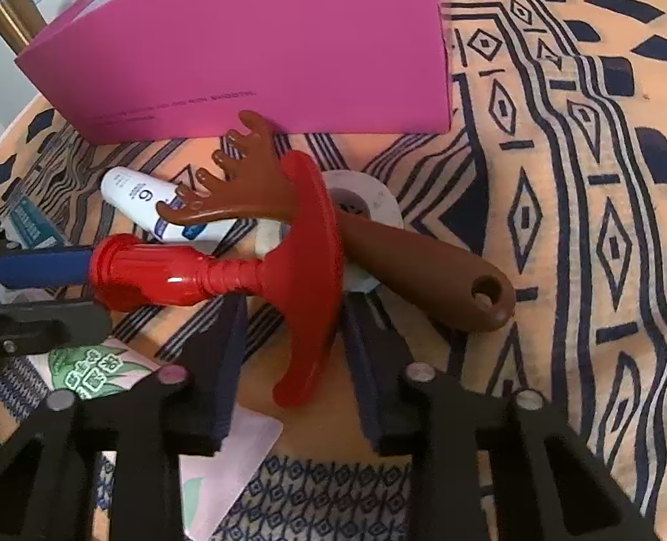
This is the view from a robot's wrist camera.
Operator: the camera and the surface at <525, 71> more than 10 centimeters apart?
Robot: yes
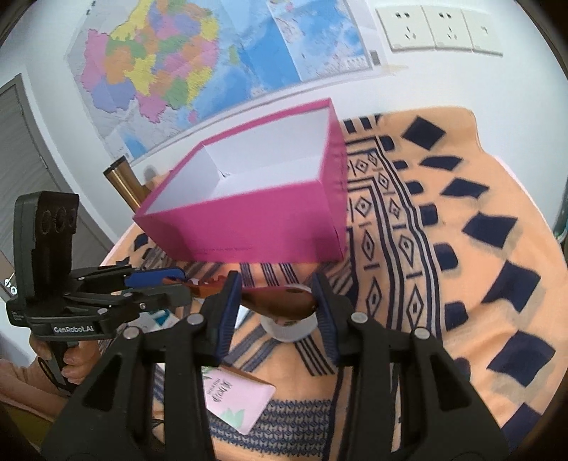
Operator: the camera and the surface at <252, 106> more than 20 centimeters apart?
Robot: yes
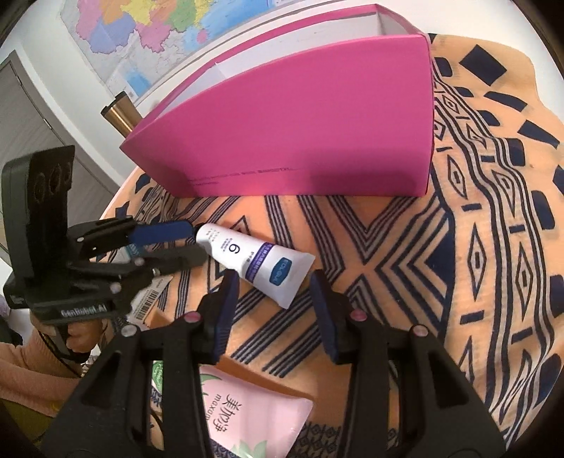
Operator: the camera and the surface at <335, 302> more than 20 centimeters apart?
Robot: no
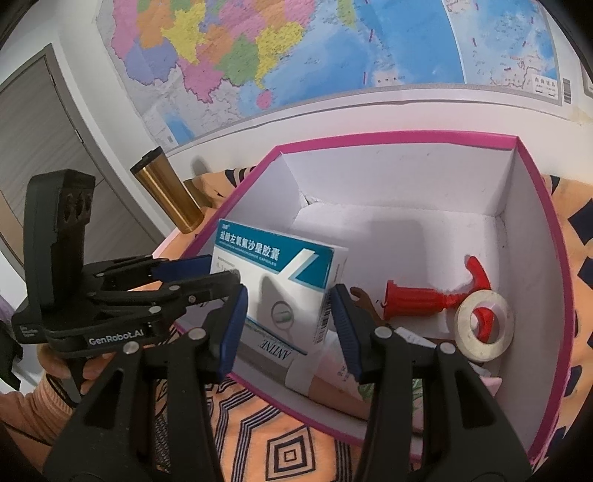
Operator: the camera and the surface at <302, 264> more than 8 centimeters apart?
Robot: yes
